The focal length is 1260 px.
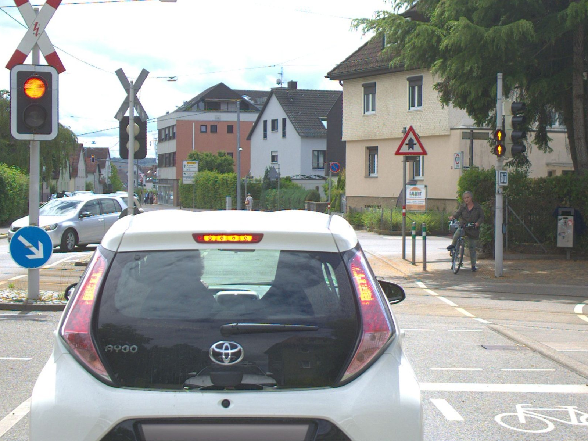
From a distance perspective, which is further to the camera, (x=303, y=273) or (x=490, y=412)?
(x=490, y=412)

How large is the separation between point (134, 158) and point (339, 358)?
25389 mm

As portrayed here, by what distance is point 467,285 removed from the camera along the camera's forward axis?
2391cm

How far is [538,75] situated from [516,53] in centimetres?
443

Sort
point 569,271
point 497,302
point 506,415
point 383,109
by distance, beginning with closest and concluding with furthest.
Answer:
point 506,415 < point 497,302 < point 569,271 < point 383,109

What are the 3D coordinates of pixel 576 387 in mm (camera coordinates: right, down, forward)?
(2447, 1433, 10945)

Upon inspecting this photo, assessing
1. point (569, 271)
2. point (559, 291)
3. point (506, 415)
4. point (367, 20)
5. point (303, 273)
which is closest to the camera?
point (303, 273)

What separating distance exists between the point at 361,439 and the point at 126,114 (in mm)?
25307

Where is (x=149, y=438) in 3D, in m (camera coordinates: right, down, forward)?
(-0.57, 0.86, 4.97)

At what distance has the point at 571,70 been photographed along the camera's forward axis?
94.5 ft

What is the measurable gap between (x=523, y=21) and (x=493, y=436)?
2048cm

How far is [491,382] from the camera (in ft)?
36.6

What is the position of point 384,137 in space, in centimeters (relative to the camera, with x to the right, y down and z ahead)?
(402, -364, 5593)

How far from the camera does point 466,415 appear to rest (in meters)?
9.20

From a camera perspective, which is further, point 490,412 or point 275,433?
point 490,412

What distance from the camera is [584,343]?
14.4 meters

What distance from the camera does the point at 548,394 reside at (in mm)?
10406

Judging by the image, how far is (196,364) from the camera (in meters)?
5.01

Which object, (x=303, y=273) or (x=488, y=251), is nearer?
(x=303, y=273)

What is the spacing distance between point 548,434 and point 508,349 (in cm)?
542

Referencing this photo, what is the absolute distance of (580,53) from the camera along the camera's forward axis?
94.8 feet

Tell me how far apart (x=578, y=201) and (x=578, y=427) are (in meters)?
19.7

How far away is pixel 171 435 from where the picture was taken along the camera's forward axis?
15.9 ft
